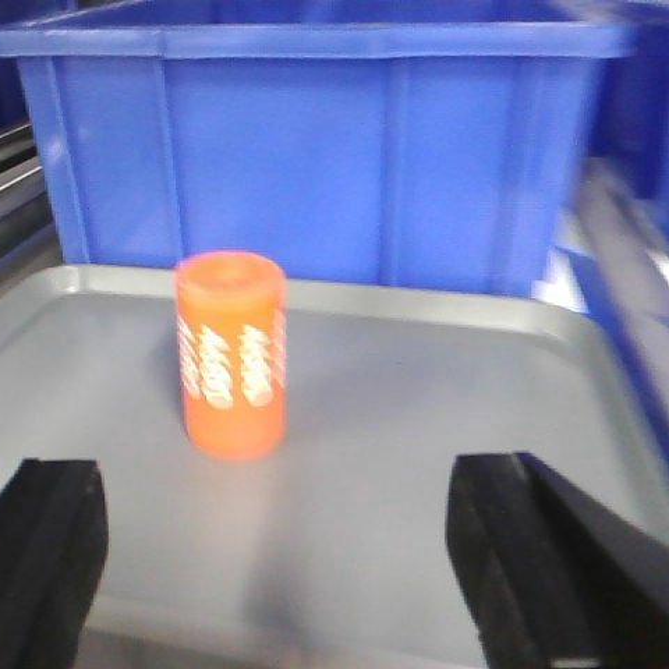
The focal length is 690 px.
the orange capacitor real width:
1.8 in
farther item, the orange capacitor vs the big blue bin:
the big blue bin
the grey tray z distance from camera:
14.4 in
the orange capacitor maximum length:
3.7 in
